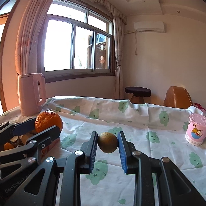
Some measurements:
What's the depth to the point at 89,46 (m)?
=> 1.709m.
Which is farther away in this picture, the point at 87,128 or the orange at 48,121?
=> The point at 87,128.
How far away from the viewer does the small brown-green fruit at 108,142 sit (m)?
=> 0.103m.
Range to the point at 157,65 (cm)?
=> 195.6cm.
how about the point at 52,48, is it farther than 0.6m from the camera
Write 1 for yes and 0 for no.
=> 1
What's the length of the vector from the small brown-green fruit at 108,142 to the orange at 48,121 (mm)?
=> 87mm.
